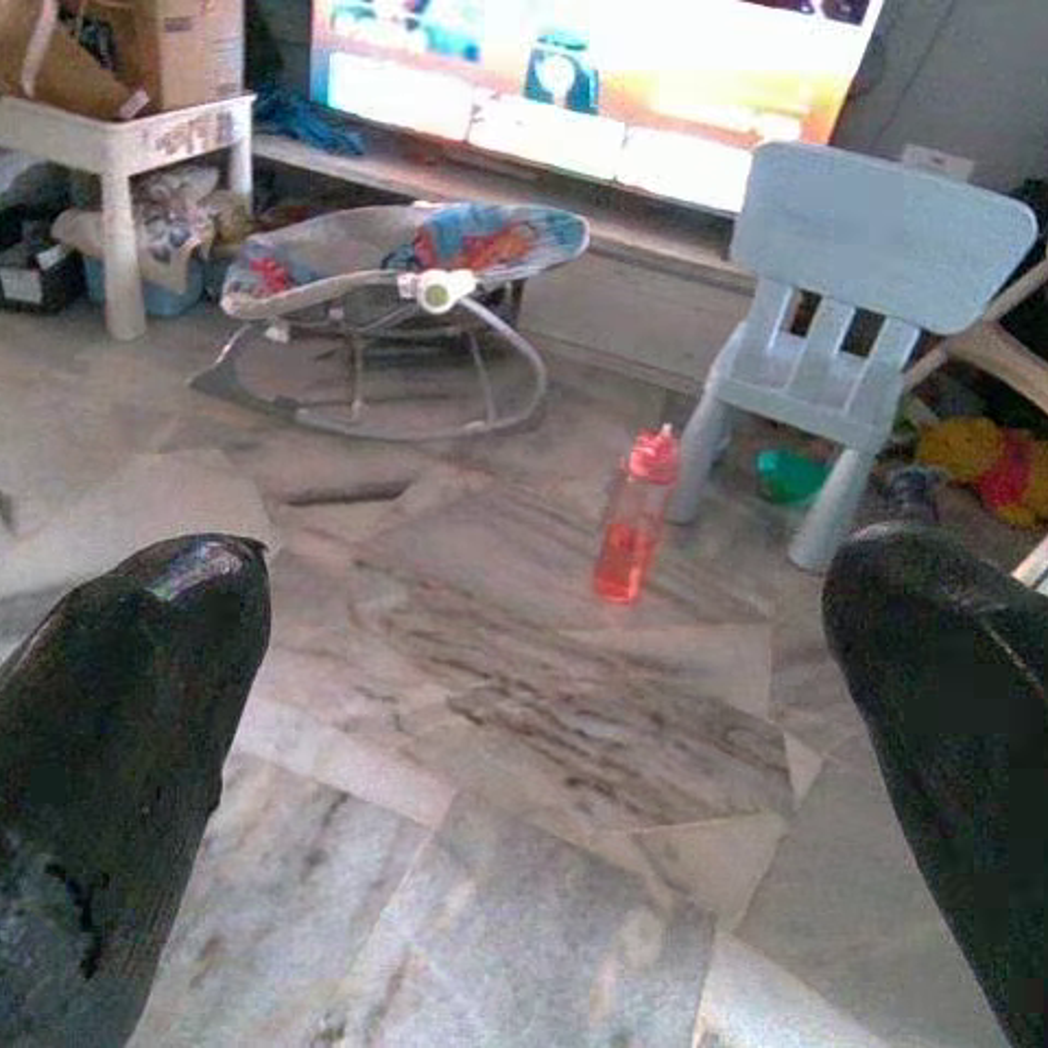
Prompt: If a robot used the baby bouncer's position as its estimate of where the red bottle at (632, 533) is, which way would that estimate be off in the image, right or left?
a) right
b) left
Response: b

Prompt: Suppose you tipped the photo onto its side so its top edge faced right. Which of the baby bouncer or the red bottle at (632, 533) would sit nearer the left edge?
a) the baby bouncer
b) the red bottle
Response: b

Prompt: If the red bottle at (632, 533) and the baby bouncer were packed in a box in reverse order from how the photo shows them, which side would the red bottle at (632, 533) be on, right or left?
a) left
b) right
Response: a

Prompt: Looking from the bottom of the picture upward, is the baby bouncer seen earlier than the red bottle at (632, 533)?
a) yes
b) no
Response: b

